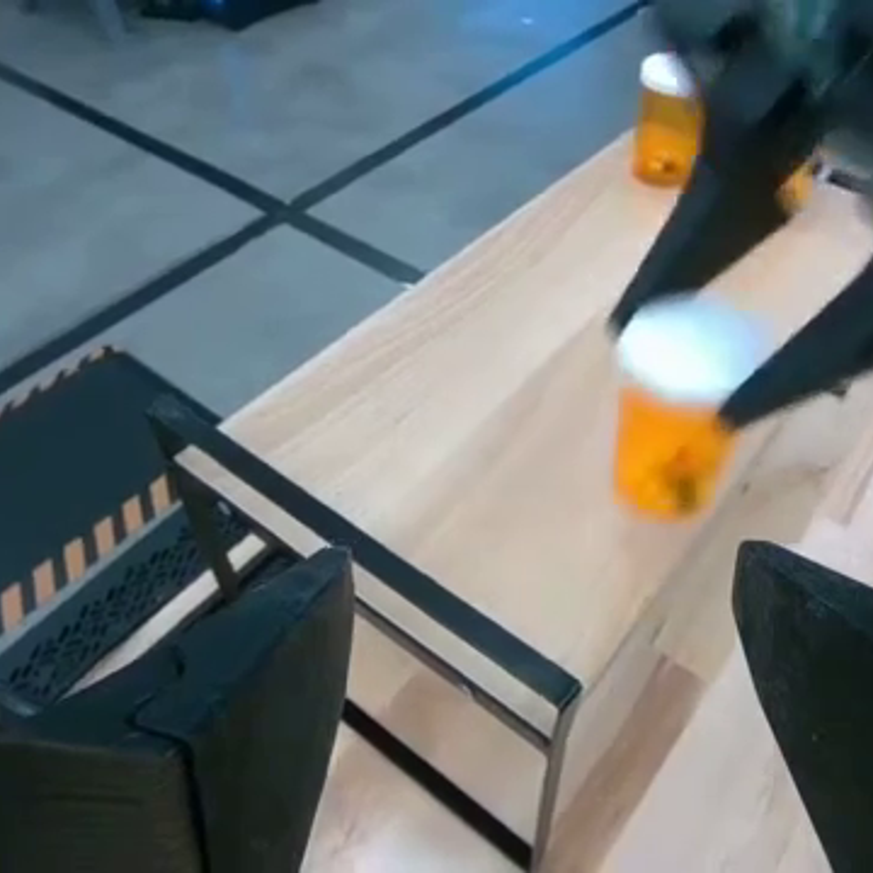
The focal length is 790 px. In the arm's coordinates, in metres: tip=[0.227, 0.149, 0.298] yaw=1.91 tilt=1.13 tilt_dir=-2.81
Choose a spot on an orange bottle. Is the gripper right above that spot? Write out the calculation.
Orange bottle: pixel (672, 418)
Spot straight below the gripper: below the image
Offset right in the image ≈ 0.054 m
Offset up in the image ≈ 0.114 m
Image right, in the arm's axes = (cos(yaw), sin(yaw)) = (cos(1.91), sin(1.91)) = (-0.333, 0.943)
Image up, in the arm's axes = (-sin(yaw), cos(yaw)) = (-0.943, -0.333)
Move = offset right * image right + offset up * image up = 0.054 * (-0.333, 0.943) + 0.114 * (-0.943, -0.333) = (-0.125, 0.013) m
New position = tip + move = (0.227, 0.149) + (-0.125, 0.013) = (0.102, 0.162) m
Distance to move = sqrt((-0.125)^2 + 0.013^2) = 0.126 m
Lined up (within 0.02 m)? 0.126 >= 0.02, so no
